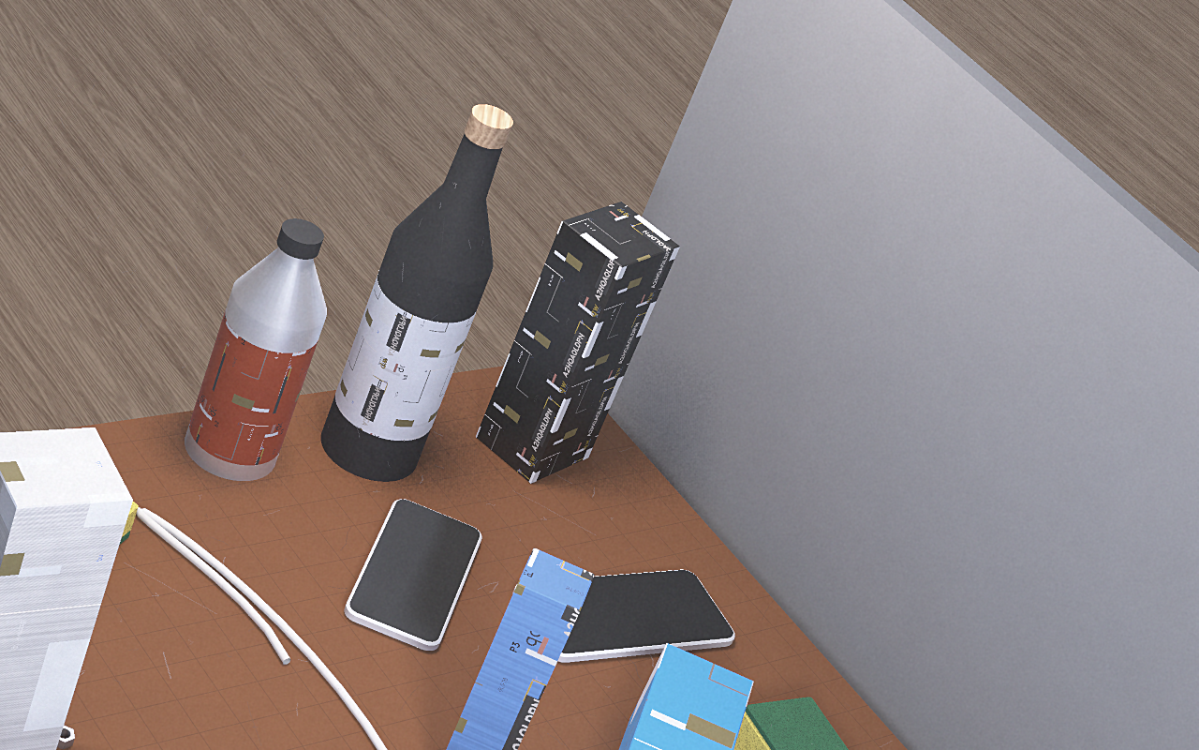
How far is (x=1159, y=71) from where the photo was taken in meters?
4.732

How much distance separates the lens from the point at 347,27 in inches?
147.34

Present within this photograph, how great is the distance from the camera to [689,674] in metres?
1.649

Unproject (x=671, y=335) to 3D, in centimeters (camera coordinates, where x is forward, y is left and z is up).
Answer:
(199.3, -5.8, 3.2)

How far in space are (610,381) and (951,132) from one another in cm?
33.1

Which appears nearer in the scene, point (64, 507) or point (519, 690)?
point (64, 507)

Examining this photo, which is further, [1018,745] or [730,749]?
[1018,745]

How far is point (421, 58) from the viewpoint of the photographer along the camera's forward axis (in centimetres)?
374.5

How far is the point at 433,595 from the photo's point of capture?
5.673 ft

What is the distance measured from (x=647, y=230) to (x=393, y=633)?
366mm

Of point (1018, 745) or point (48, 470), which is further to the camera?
point (1018, 745)

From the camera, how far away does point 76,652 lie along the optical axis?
4.747 feet

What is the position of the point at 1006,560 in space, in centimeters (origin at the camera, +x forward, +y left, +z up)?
(174.7, -29.0, -13.2)

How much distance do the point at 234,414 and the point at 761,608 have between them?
1.403 ft

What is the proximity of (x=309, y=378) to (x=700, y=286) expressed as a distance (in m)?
1.119

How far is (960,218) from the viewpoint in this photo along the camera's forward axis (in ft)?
5.719

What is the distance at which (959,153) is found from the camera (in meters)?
1.737

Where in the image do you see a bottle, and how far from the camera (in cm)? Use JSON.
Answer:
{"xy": [418, 315], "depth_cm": 174.1}
